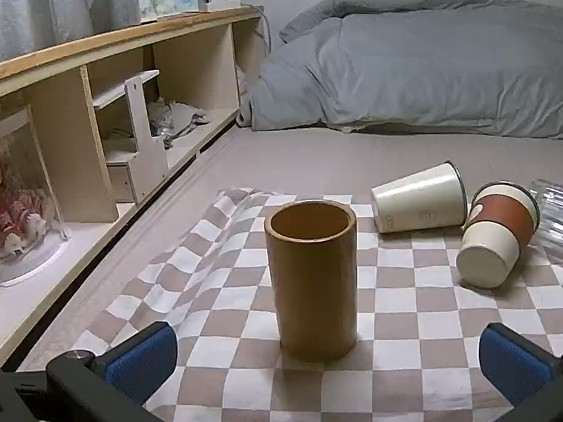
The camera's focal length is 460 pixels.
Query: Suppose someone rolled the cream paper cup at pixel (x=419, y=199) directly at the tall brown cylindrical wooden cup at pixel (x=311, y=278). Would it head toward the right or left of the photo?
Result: left
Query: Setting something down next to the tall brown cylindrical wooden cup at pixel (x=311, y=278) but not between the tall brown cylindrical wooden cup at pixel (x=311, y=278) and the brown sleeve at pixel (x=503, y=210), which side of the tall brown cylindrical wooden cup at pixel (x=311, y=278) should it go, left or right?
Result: left
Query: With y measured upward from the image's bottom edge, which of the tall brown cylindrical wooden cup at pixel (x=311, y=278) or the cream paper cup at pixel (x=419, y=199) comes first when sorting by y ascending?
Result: the tall brown cylindrical wooden cup
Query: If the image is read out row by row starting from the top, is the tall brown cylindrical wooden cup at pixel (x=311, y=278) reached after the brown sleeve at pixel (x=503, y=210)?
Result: yes
